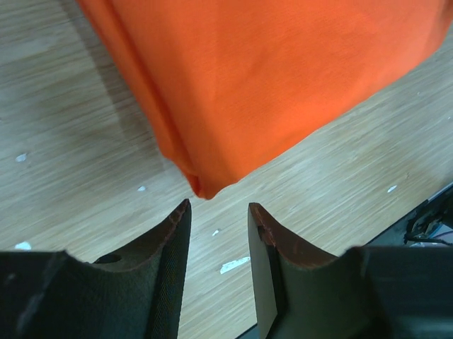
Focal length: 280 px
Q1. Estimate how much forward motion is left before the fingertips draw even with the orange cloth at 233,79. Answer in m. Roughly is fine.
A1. 0.02 meters

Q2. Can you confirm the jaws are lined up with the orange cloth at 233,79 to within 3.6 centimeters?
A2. no

